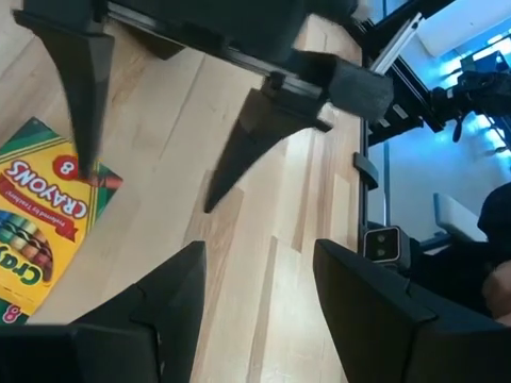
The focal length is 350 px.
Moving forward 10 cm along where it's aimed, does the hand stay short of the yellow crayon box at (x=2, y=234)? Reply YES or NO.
NO
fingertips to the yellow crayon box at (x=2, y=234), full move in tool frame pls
13.8 cm left, 3.0 cm down and 7.3 cm forward
